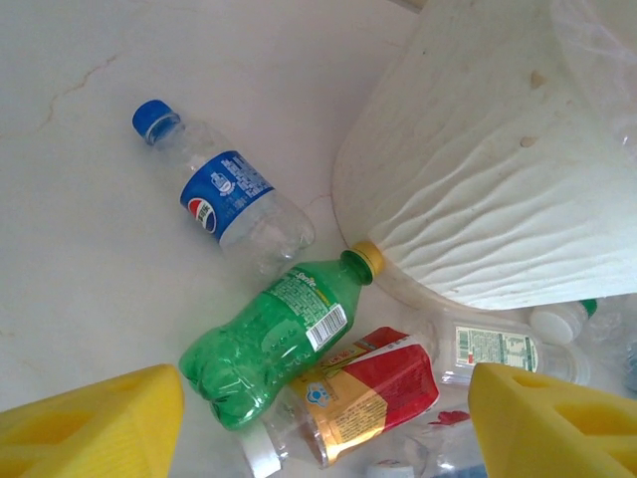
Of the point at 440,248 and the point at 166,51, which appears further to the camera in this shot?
the point at 166,51

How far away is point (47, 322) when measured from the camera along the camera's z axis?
0.817ft

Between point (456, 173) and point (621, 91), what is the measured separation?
0.273 feet

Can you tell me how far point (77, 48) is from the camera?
1.045ft

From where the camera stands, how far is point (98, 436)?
0.062 meters

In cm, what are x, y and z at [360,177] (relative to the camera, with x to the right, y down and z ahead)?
(3.2, -4.6, 29.7)

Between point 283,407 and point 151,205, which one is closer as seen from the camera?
point 283,407

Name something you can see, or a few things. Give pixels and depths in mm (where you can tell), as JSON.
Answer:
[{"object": "red-labelled bottle", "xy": [374, 393], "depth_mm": 246}, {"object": "clear blue-labelled bottle", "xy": [234, 199]}, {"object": "green bottle", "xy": [270, 344], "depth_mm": 236}]

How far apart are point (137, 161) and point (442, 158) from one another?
0.751 ft

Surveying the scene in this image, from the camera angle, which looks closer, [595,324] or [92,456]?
[92,456]

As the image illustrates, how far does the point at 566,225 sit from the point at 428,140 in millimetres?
80

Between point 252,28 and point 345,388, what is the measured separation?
34.8 cm

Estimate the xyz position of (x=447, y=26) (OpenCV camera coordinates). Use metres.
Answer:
(0.062, -0.103, 0.188)

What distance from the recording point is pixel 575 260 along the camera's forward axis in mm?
191

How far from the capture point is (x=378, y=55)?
1.449 feet

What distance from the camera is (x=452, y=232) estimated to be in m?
0.230

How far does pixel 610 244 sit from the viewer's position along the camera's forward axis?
0.560ft

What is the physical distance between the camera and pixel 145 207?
0.966ft
